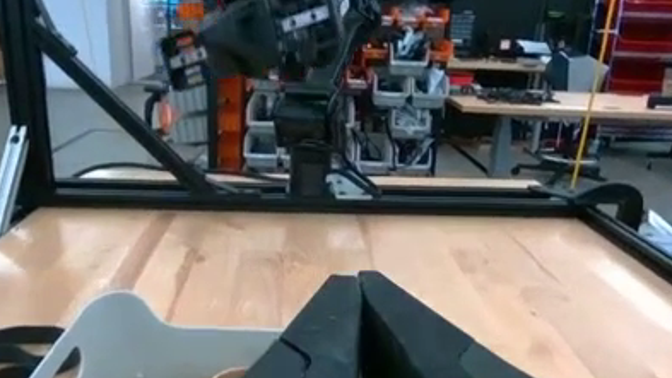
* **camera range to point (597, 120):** 2.26 meters
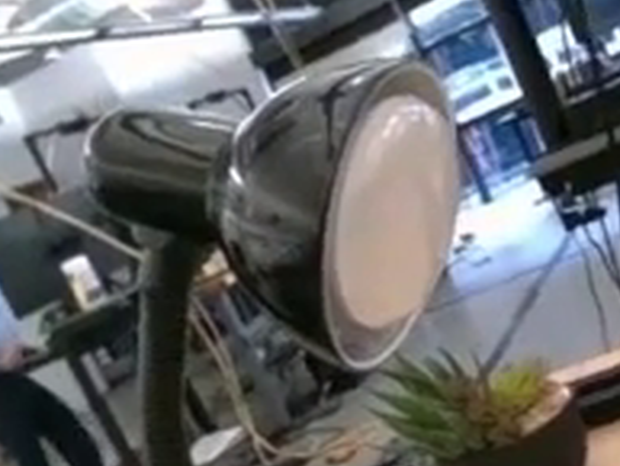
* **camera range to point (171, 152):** 0.46 meters
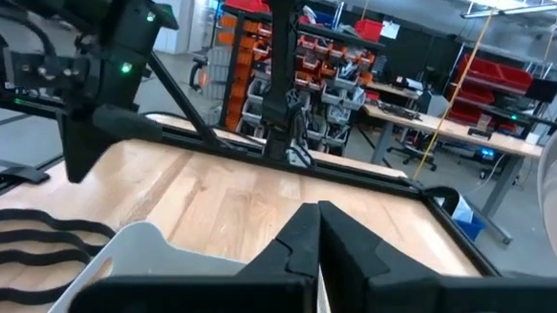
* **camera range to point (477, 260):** 0.51 meters
